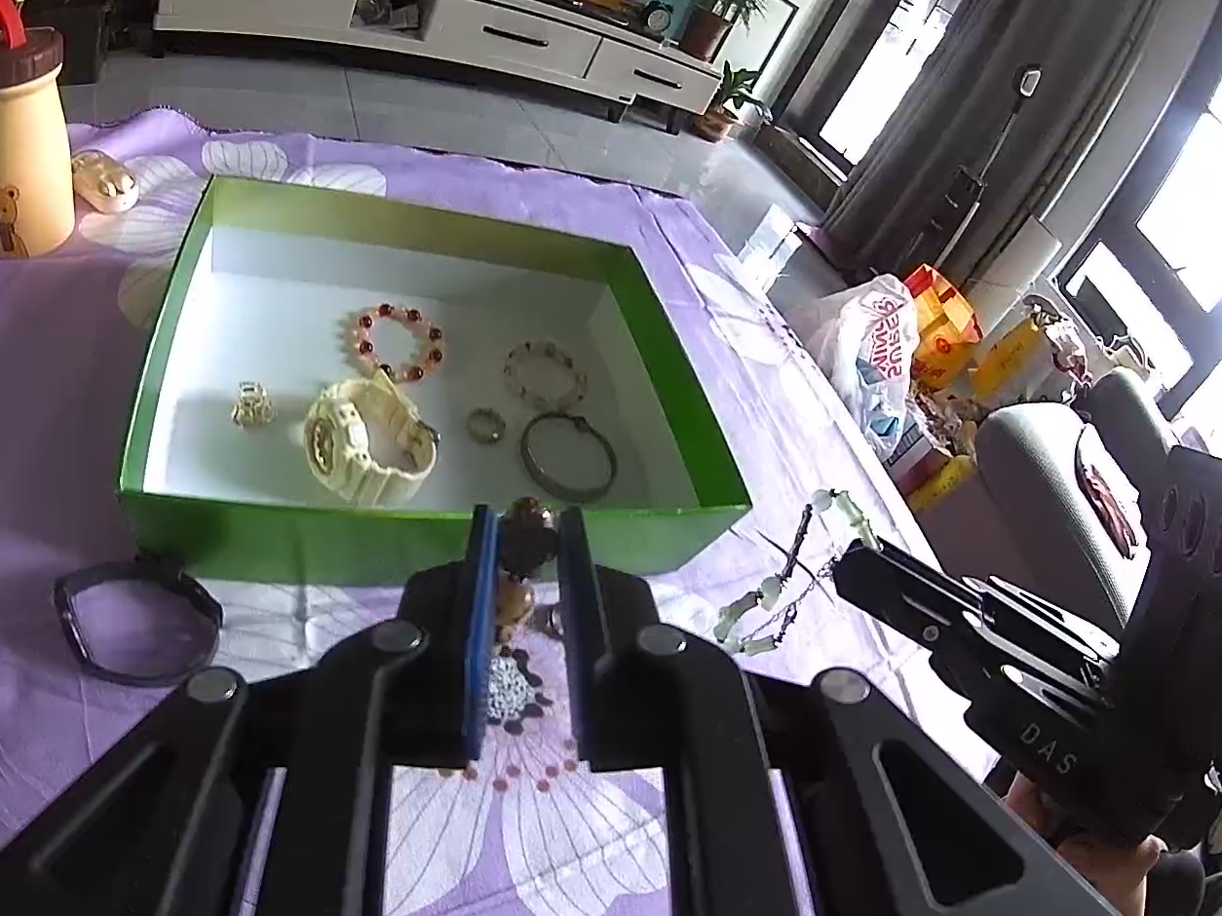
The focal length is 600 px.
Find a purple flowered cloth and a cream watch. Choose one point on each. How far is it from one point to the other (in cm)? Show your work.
Purple flowered cloth: at (515, 855), depth ≈ 19.0 cm
Cream watch: at (337, 424), depth ≈ 25.8 cm
Offset in the image plane ≈ 19.5 cm
Depth offset = 25.8 - 19.0 = 6.8 cm
Distance = √(offset in the image plane² + depth offset²) = √(19.5² + 6.8²) = 20.7 cm
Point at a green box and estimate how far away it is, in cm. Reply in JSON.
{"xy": [229, 538], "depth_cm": 19.8}
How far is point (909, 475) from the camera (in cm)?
114.3
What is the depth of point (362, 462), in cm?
25.7
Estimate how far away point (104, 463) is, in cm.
23.6
